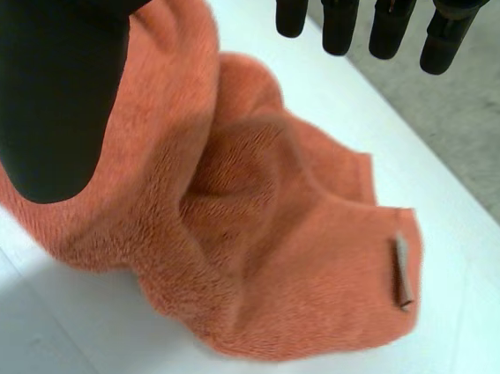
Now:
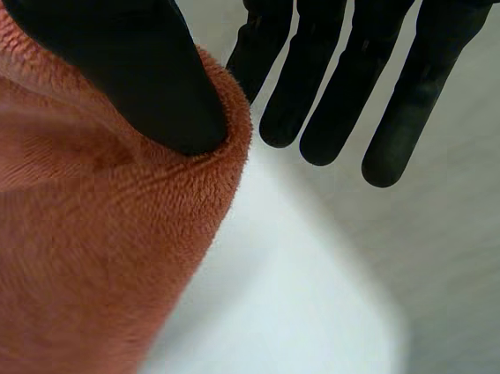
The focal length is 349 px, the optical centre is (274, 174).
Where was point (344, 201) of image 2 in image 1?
[470, 110]
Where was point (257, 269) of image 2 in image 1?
[389, 185]
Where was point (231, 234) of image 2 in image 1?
[357, 149]
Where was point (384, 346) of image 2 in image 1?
out of view
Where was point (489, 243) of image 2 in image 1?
out of view
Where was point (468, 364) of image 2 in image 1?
out of view
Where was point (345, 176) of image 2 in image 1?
[472, 80]
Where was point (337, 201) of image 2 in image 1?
[461, 110]
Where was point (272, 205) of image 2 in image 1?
[386, 121]
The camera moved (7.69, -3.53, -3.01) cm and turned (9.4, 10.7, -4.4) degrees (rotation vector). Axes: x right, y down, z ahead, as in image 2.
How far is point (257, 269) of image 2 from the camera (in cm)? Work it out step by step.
In image 1: (389, 185)
Lens distortion: small
With the camera's turn undone = (389, 185) rotated by (-9.4, -10.7, 4.4) degrees = (318, 248)
Disparity in x = 318 - 257 = 61 px
Pixels from centre = 318 - 274 = 44 px
Depth = (focal length · move right - pixels from centre · move ahead) / disparity = (349 · 7.69 - 44 · (-3.01)) / 61 = (2683.81 - (-132.44)) / 61 = 2816.25 / 61 = 46.2 cm
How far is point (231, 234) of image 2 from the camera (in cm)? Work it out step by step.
In image 1: (357, 149)
Lens distortion: small
With the camera's turn undone = (357, 149) rotated by (-9.4, -10.7, 4.4) degrees = (290, 210)
Disparity in x = 290 - 231 = 59 px
Pixels from centre = 290 - 274 = 16 px
Depth = (focal length · move right - pixels from centre · move ahead) / disparity = (349 · 7.69 - 16 · (-3.01)) / 59 = (2683.81 - (-48.16)) / 59 = 2731.97 / 59 = 46.3 cm
